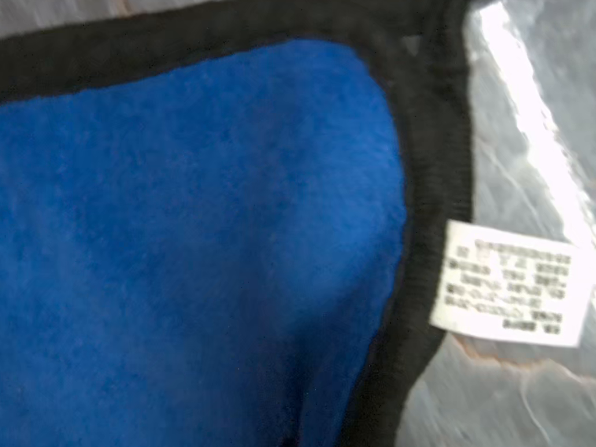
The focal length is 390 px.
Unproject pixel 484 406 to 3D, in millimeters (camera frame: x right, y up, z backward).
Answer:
(43, -39, -85)

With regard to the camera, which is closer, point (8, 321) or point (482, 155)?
point (482, 155)

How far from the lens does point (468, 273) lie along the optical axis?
8.5 cm

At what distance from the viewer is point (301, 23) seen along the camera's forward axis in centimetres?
9.2

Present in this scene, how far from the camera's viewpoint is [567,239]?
0.079 meters

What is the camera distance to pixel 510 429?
0.084 m

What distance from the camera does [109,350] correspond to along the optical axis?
106mm

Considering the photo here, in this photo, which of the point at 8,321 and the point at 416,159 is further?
the point at 8,321

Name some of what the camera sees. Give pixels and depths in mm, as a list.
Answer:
- white label [510,281]: 83 mm
- cloth [107,251]: 106 mm

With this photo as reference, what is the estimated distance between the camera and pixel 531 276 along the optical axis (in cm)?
8.1

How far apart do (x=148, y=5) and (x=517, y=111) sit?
93 mm

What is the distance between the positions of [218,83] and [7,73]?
2.43 inches

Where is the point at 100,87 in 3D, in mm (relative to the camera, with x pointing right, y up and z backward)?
(-51, 33, -106)

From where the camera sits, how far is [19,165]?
0.112 meters

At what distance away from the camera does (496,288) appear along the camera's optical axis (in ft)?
0.274

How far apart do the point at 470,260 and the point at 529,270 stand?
0.041ft

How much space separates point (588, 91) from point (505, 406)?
2.63 inches
